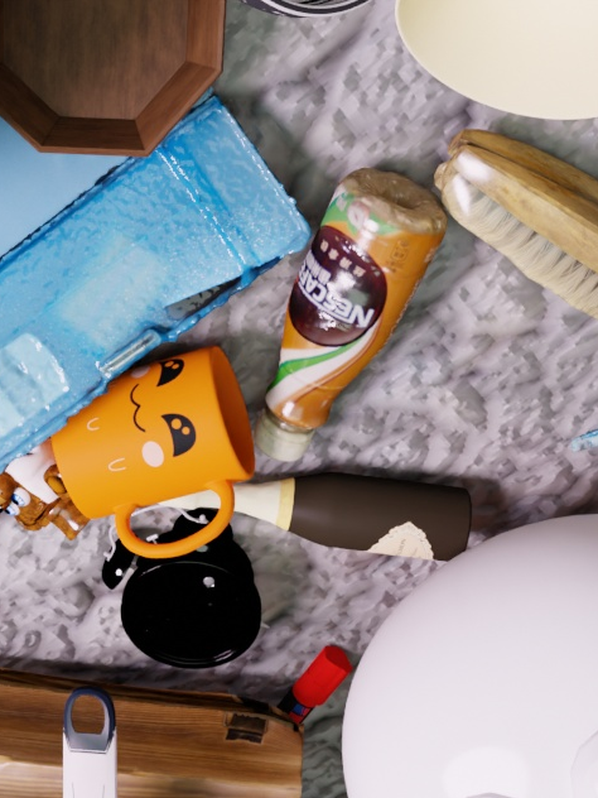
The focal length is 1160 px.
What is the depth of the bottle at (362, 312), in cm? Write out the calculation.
Opposite edges: (406, 177), (268, 456)
Real size ≈ 16.7 cm
Size in pixels = √((406 - 268)² + (456 - 177)²) = 311 px
Distance = focal length × real size / size in pixels = 1160 × 16.7 / 311 = 62.3 cm
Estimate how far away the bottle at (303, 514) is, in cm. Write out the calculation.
Opposite edges: (167, 502), (468, 540)
Real size ≈ 18.2 cm
Size in pixels = √((468 - 167)² + (540 - 502)²) = 303 px
Distance = focal length × real size / size in pixels = 1160 × 18.2 / 303 = 69.7 cm
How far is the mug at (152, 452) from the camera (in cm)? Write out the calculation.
Opposite edges: (67, 492), (251, 431)
Real size ≈ 10.9 cm
Size in pixels = √((251 - 67)² + (492 - 431)²) = 194 px
Distance = focal length × real size / size in pixels = 1160 × 10.9 / 194 = 65.2 cm
